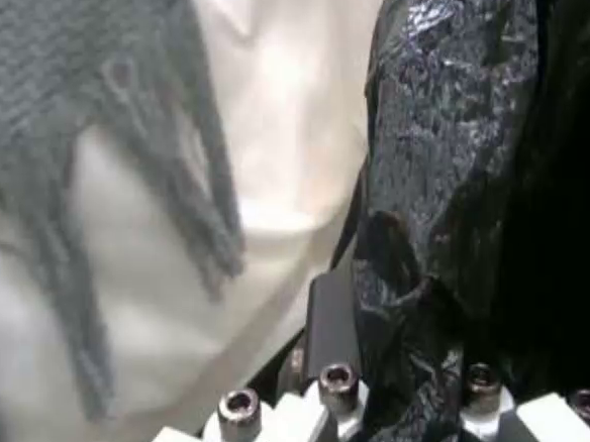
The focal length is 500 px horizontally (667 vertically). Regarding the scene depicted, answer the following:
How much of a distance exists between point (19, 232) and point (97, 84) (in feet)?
0.193

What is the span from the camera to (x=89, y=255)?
229 mm

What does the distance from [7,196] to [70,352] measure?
5.5cm

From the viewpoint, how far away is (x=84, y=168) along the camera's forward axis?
230 millimetres

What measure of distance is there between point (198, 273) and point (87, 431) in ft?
0.242

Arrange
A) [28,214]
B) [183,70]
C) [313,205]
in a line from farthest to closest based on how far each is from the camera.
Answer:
[313,205]
[183,70]
[28,214]

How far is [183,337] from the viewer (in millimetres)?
253

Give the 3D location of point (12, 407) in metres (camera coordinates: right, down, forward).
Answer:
(-0.115, 0.058, 0.210)

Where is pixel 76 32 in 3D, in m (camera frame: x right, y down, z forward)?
(-0.096, -0.062, 0.230)

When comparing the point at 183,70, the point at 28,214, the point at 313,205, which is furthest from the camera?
the point at 313,205

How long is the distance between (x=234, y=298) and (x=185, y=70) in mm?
92

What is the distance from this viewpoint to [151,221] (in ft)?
0.803

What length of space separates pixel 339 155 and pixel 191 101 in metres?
0.111

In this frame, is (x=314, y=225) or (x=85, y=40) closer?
(x=85, y=40)

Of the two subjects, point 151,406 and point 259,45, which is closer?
point 151,406

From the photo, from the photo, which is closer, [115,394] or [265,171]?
[115,394]

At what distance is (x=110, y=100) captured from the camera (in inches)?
9.34

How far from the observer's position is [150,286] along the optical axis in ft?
0.797

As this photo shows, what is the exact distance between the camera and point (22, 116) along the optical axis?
0.218 metres

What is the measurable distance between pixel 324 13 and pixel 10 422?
0.235 metres

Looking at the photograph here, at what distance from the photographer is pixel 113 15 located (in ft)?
0.784

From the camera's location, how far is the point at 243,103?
10.91 inches

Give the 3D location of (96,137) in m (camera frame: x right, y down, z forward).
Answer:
(-0.089, -0.028, 0.233)
